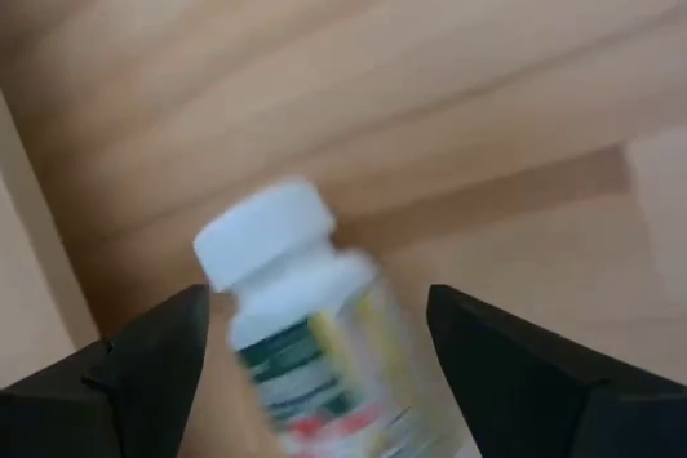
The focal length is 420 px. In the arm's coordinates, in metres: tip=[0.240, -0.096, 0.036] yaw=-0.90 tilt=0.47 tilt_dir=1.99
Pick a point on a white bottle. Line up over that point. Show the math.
White bottle: pixel (282, 253)
Spot straight below the gripper: (370, 254)
Error right in the image: about -0.013 m
Error up in the image: about 0.011 m
Image right, in the arm's axes = (cos(yaw), sin(yaw)) = (cos(-0.90), sin(-0.90)) = (0.622, -0.783)
Image up, in the arm's axes = (-sin(yaw), cos(yaw)) = (0.783, 0.622)
Move = error right * image right + error up * image up = -0.013 * (0.622, -0.783) + 0.011 * (0.783, 0.622) = (0.001, 0.017) m
Target = tip + move = (0.240, -0.096) + (0.001, 0.017) = (0.241, -0.079) m
Distance to move = sqrt(0.001^2 + 0.017^2) = 0.017 m
Lined up before moving (within 0.02 m)? 0.017 < 0.02, so yes
